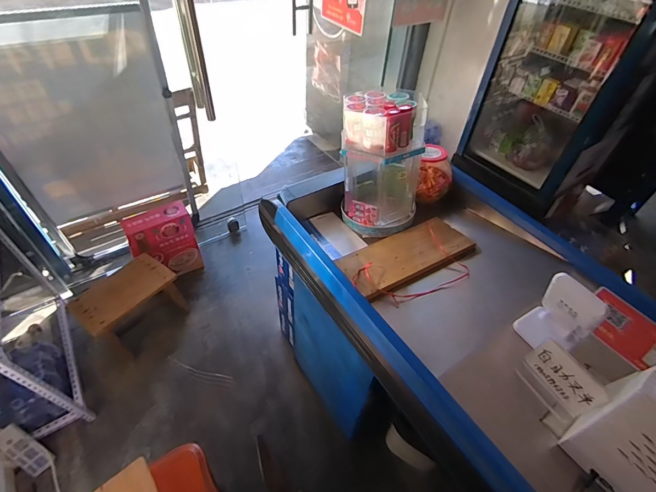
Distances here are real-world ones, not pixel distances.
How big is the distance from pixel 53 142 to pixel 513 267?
64.82 inches

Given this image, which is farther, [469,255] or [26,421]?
[26,421]

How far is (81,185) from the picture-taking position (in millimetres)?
1536

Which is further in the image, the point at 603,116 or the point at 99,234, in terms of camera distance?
the point at 99,234

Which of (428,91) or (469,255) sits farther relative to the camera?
(428,91)

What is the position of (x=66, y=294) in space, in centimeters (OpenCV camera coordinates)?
(-123.1, 23.0, 165.0)

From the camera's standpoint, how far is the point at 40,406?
1.244m

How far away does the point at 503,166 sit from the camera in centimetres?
187.0

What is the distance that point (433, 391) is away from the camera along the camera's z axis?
59.0 cm

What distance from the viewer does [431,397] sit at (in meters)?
0.590

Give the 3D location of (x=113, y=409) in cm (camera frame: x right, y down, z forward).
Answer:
(-83.4, 63.3, 135.9)

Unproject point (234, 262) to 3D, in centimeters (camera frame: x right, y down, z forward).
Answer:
(-50.9, 8.9, 191.1)

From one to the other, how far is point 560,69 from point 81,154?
2062mm

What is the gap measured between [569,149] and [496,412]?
4.726 ft

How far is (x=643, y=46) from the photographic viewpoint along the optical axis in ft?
4.224

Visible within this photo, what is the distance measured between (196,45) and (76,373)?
135.8 cm

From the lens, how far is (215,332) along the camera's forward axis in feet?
5.274

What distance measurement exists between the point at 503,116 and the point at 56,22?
1992mm

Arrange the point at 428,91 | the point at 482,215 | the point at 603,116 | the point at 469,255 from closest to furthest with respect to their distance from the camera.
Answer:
the point at 469,255, the point at 482,215, the point at 603,116, the point at 428,91

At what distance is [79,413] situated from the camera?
4.198 feet

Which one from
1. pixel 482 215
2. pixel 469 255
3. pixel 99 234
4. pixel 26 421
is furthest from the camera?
pixel 99 234

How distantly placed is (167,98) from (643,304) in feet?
5.546

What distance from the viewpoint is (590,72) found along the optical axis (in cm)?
143.4
